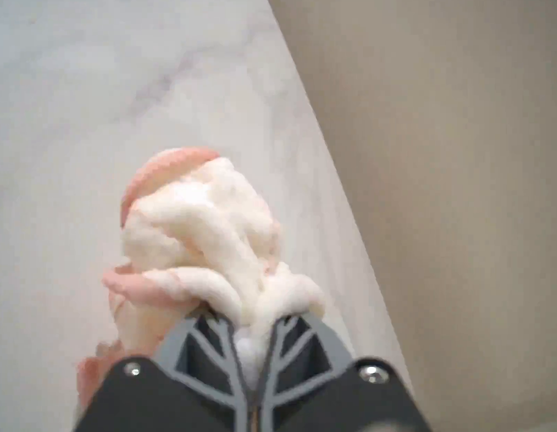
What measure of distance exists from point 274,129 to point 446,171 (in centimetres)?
58.6

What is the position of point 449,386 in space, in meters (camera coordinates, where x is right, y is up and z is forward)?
(0.519, -0.513, 0.964)

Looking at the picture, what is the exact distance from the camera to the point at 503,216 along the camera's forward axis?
83.6cm

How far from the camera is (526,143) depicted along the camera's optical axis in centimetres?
78.6

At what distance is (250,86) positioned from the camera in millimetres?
454

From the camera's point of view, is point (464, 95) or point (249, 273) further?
point (464, 95)

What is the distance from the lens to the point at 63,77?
173 millimetres

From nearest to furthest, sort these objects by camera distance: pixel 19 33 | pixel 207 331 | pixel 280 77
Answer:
pixel 207 331, pixel 19 33, pixel 280 77

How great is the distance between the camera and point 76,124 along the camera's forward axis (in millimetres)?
173

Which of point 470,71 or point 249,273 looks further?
point 470,71

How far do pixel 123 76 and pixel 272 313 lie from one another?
8.19 inches

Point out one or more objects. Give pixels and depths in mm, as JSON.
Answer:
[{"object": "cloth", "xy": [198, 233], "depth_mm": 100}]

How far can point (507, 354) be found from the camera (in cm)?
89.1

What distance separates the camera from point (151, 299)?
0.093 meters

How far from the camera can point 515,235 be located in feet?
2.733

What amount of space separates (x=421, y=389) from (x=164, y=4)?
115.2 centimetres

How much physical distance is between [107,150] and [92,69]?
58 mm

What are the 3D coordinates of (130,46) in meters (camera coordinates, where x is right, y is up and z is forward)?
(-0.113, 0.130, 0.239)
